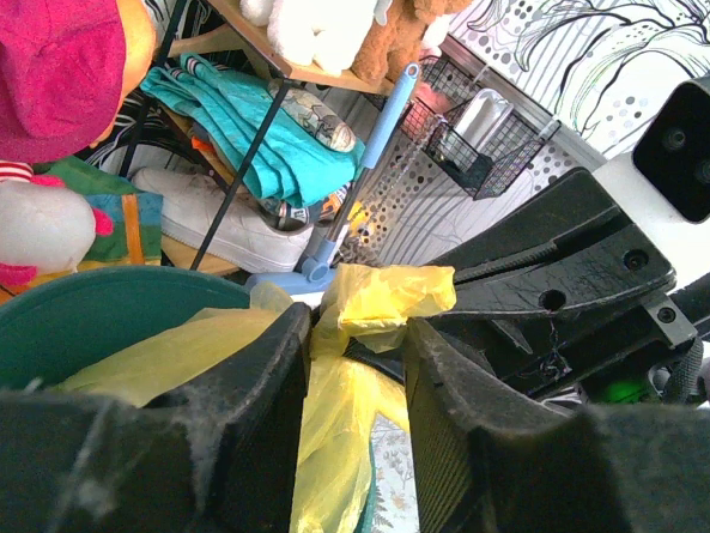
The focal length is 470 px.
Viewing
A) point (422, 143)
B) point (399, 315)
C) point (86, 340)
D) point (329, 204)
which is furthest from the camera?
point (422, 143)

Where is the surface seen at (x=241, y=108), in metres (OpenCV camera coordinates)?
(-0.144, -0.200, 0.588)

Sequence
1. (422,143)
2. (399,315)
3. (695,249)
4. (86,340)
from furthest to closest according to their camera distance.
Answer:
(422,143) > (86,340) > (695,249) > (399,315)

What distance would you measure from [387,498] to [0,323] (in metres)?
0.517

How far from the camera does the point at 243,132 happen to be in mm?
585

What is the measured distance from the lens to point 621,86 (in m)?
0.715

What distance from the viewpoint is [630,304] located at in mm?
162

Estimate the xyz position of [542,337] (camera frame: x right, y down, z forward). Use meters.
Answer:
(0.069, 0.026, 0.168)

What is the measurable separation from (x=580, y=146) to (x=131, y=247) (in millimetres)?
707

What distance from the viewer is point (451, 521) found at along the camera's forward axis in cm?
7.3

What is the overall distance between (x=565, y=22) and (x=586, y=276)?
0.762 meters

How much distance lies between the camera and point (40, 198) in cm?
52.1

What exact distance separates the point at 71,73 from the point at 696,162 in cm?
50.0

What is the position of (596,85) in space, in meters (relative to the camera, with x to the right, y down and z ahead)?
(0.390, -0.292, 0.736)

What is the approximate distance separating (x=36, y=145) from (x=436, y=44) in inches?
24.35

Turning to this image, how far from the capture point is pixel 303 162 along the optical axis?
0.597 metres

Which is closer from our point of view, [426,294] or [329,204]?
[426,294]

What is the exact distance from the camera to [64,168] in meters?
0.610

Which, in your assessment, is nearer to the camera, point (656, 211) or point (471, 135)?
point (656, 211)

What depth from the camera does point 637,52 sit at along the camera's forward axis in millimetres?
696

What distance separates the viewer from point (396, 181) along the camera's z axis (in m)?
0.999

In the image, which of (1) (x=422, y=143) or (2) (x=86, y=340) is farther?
(1) (x=422, y=143)

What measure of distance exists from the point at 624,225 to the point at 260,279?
59.6cm
